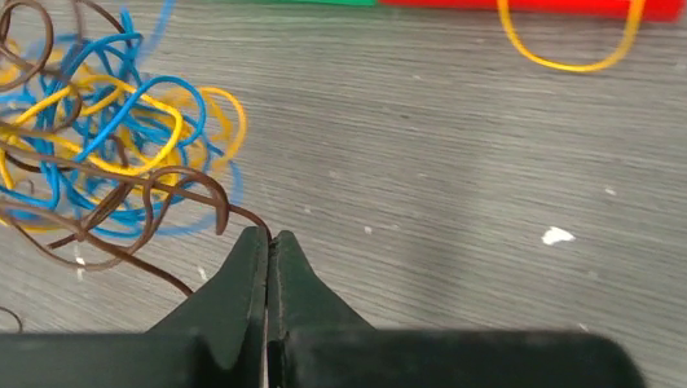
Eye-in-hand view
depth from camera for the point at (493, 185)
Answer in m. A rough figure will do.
around 0.26 m
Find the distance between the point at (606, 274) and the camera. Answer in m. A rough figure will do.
around 0.24 m
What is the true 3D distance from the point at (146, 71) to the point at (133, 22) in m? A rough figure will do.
around 0.04 m
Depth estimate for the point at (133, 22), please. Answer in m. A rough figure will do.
around 0.36 m
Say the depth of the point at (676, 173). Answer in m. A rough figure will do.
around 0.23 m
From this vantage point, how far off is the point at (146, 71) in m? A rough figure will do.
around 0.35 m
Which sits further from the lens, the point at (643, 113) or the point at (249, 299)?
the point at (643, 113)
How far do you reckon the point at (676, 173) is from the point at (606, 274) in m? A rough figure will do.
around 0.05 m
